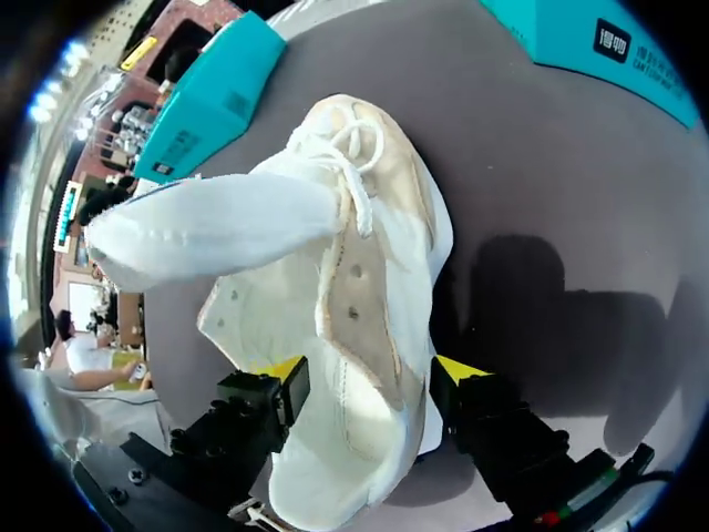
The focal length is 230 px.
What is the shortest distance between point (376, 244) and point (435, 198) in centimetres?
6.3

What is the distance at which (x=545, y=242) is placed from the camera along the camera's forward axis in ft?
0.43

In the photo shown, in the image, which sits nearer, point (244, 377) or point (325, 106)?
point (244, 377)

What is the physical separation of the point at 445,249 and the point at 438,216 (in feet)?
0.07

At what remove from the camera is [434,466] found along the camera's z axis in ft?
0.47

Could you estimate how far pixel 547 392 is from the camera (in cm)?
11.7

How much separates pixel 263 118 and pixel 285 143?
0.342 ft

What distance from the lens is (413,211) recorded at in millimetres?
118

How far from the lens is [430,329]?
0.16 meters

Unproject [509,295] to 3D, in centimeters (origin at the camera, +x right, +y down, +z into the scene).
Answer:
(9.5, 1.6, 14.0)

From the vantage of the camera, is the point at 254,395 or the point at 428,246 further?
the point at 428,246

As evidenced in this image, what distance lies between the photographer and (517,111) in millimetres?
138

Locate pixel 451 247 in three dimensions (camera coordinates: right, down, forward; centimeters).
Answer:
(5.4, -1.7, 14.8)

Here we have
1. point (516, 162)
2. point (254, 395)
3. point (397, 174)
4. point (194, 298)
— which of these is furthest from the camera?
point (194, 298)

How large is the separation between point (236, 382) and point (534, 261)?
0.18 meters

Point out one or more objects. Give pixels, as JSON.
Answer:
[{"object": "white sneaker", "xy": [355, 256]}]

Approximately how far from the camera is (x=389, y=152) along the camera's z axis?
4.69 inches

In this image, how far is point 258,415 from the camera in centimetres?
6.1
